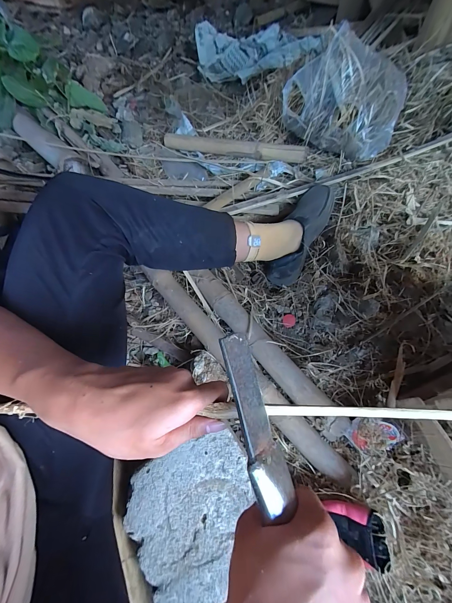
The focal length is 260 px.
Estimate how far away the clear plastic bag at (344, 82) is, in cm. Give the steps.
Opposite edges: (381, 52), (304, 141)
Actual size ≈ 30.2 cm
Apparent size = √((381 − 304)² + (141 − 52)²) = 118 px
Depth = focal length × actual size ÷ apparent size = 260 × 30.2 ÷ 118 = 66.5 cm
